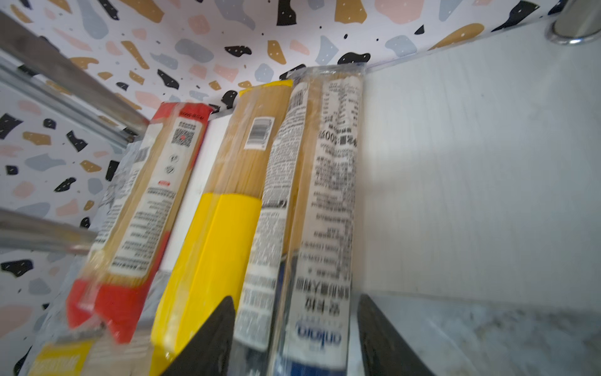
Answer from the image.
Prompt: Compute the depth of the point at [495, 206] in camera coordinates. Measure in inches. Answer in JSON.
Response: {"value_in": 5.3}

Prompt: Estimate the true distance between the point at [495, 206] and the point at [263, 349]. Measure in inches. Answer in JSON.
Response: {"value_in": 6.7}

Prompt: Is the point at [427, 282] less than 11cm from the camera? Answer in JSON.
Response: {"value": false}

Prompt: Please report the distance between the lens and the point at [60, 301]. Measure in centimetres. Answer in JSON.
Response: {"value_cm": 40.6}

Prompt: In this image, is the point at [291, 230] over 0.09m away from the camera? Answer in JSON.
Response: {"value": true}

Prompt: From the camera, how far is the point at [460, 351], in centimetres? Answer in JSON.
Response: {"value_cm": 16.1}

